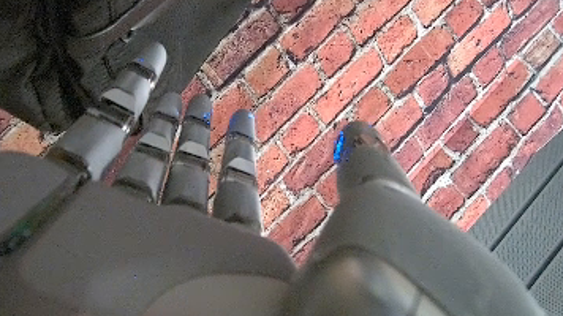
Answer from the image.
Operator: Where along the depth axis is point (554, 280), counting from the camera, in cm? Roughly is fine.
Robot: About 147 centimetres.
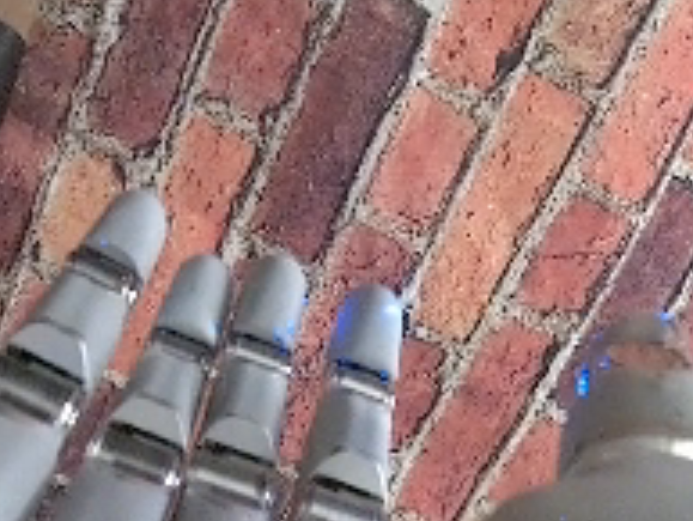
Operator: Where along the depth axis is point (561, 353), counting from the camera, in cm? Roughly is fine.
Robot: About 67 centimetres.
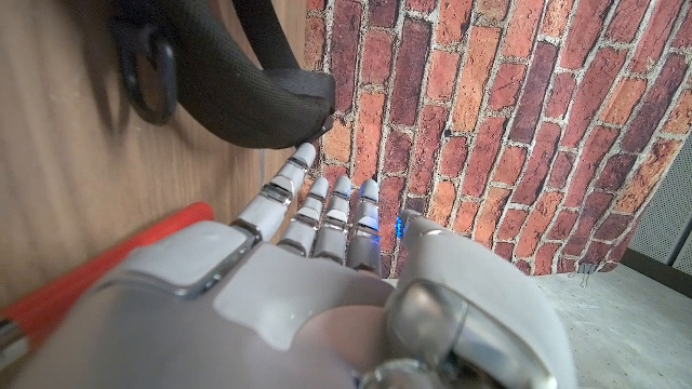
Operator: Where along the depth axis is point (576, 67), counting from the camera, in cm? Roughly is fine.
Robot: About 51 centimetres.
